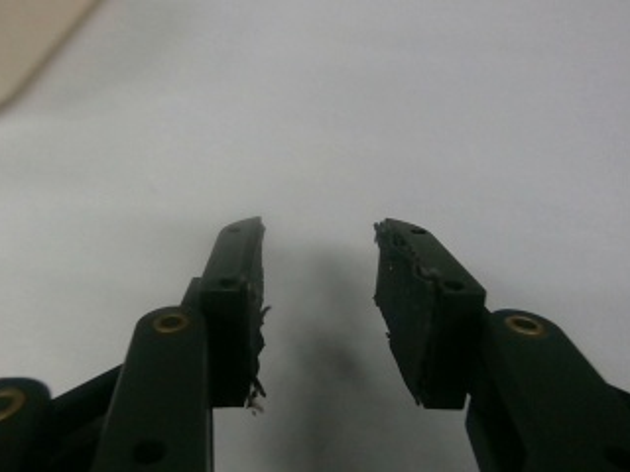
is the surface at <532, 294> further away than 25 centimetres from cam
No.
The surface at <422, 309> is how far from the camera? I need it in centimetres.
7.8 centimetres.
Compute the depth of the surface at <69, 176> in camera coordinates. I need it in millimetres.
150 millimetres.
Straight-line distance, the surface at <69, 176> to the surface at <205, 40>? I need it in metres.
0.093 metres.
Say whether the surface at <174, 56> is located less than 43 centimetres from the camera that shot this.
Yes.
